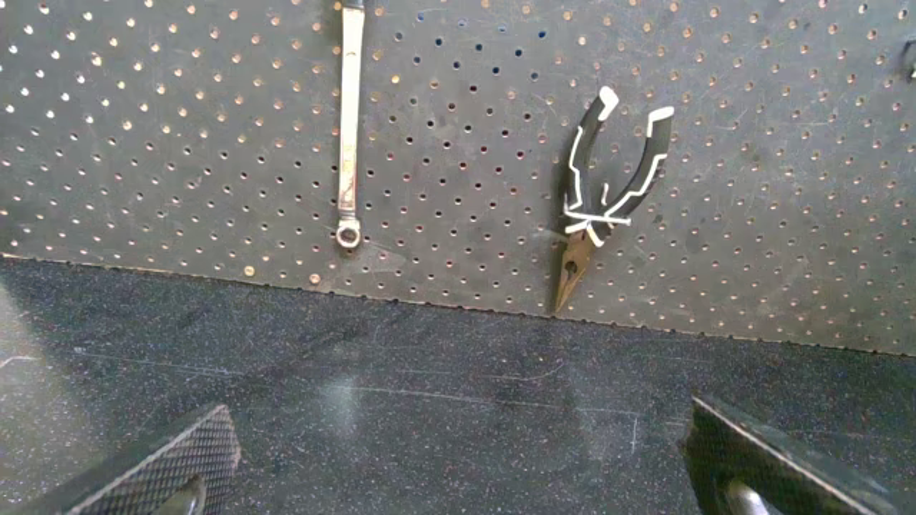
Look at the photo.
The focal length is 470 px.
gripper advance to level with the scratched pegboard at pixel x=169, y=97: 24.7 centimetres
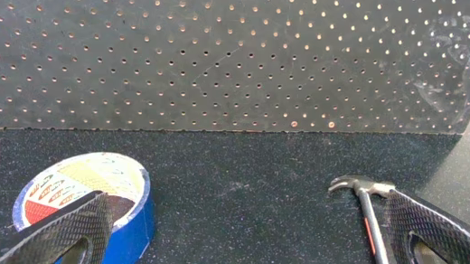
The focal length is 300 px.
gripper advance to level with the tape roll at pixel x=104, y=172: 12.3 centimetres
